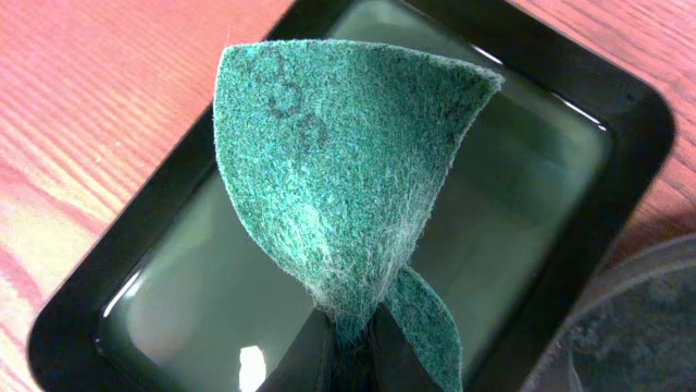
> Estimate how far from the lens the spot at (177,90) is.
Roughly 8.4 in.
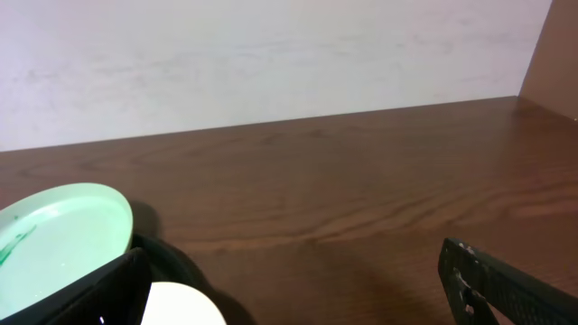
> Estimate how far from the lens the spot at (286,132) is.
Roughly 22.4 in.
